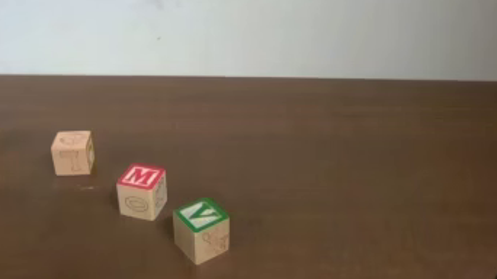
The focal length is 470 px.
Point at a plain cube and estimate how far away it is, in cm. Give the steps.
Location: (71, 147)
Edges: (72, 131), (72, 175)
Size in the image = 175 - 131 = 44 px
Actual size ≈ 3.9 cm
Depth = focal length × actual size / size in the image = 470 × 3.9 / 44 = 41.7 cm
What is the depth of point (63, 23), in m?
0.59
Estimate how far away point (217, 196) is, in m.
0.40
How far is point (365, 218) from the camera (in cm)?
37.6
